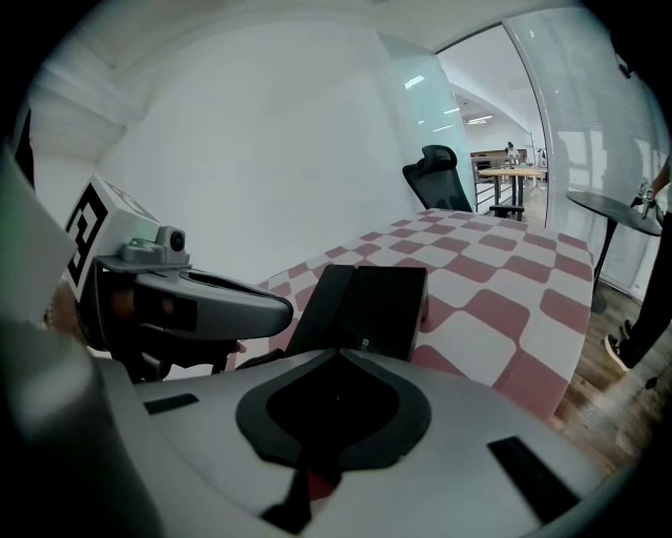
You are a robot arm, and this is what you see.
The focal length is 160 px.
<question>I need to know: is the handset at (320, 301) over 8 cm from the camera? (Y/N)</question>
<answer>Y</answer>
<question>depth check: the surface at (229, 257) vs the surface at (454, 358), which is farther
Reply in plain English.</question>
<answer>The surface at (229, 257).</answer>
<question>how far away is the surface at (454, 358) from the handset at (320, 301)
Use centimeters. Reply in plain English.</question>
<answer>About 16.2 cm, straight-line.</answer>
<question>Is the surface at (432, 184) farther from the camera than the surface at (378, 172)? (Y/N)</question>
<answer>N</answer>
